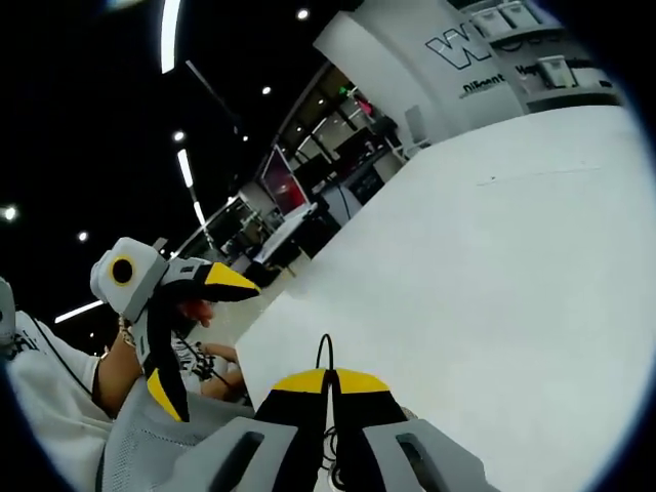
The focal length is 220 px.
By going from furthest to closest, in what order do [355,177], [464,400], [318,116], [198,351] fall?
[318,116] > [355,177] > [198,351] > [464,400]

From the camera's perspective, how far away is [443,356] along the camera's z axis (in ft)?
0.58

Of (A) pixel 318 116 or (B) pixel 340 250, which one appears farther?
(A) pixel 318 116

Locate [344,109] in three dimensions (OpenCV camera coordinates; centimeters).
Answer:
(23.4, -250.0, 294.5)

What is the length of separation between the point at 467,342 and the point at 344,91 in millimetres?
3715

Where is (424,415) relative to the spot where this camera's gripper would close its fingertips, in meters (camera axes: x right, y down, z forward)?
(0.077, 0.072, 0.013)

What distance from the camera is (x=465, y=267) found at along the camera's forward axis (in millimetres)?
242

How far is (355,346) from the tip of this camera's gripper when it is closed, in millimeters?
153

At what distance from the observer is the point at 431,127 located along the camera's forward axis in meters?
1.66

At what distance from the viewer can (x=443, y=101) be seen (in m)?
1.41

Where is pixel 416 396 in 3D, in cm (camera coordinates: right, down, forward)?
(7.9, 12.5, 16.0)

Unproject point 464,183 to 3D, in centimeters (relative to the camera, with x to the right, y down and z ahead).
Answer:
(30.6, -17.5, 40.5)

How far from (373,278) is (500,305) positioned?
22.5 cm

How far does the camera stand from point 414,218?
1.442 ft

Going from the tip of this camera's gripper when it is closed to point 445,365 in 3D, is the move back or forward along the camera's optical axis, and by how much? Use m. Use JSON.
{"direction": "forward", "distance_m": 0.041}

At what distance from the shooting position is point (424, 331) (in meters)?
0.22

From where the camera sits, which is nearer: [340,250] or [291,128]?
[340,250]

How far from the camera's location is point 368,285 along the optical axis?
0.36 metres

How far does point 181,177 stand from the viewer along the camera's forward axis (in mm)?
3069

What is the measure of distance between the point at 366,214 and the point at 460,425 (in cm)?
63.2

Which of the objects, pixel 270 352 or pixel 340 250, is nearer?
pixel 270 352

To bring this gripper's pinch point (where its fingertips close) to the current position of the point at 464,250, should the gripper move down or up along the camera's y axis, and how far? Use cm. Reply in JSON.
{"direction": "up", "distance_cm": 7.6}

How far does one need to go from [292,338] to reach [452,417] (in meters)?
0.31

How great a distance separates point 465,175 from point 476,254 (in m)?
0.31

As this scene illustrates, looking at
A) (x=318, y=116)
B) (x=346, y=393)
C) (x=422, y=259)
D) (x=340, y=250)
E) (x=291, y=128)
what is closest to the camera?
(x=346, y=393)

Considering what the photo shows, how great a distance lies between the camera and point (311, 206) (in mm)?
681

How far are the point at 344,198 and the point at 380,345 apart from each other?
199.2 cm
